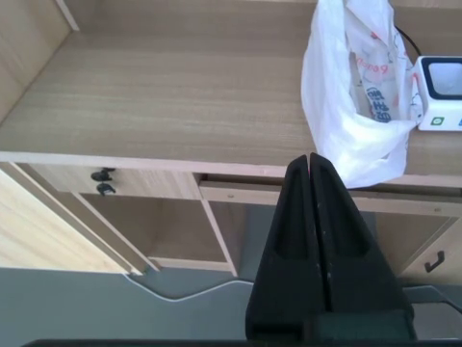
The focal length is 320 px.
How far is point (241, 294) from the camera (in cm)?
106.3
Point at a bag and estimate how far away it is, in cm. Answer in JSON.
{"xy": [359, 141], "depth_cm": 37.9}
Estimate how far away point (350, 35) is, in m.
0.596
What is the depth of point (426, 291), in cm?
106.3
